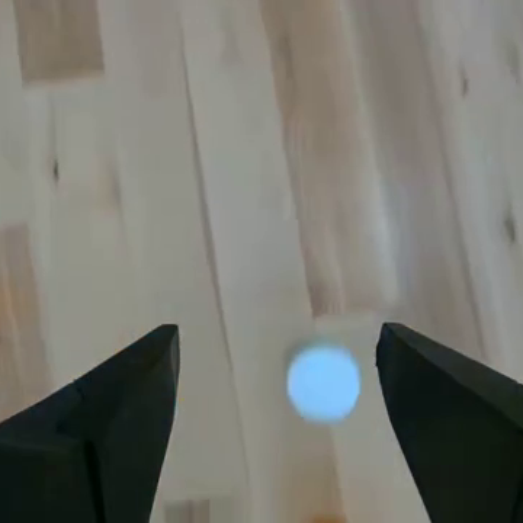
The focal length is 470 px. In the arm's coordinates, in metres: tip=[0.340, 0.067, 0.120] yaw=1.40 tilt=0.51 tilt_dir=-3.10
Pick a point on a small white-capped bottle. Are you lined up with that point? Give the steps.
Small white-capped bottle: pixel (323, 381)
Where the gripper would land: (288, 334)
Gap right in the picture: about 0.013 m
Gap up in the picture: about -0.015 m
Picture right, in the arm's axes = (cos(yaw), sin(yaw)) = (cos(1.40), sin(1.40)) = (0.170, 0.985)
Picture up, in the arm's axes = (-sin(yaw), cos(yaw)) = (-0.985, 0.170)
Move = gap right * picture right + gap up * picture up = 0.013 * (0.170, 0.985) + (-0.015) * (-0.985, 0.170) = (0.017, 0.010) m
Goal = tip + move = (0.340, 0.067) + (0.017, 0.010) = (0.357, 0.077) m
Length of the move = sqrt(0.017^2 + 0.010^2) = 0.01972 m
Lined up (within 0.02 m)? 0.01972 < 0.02, so yes
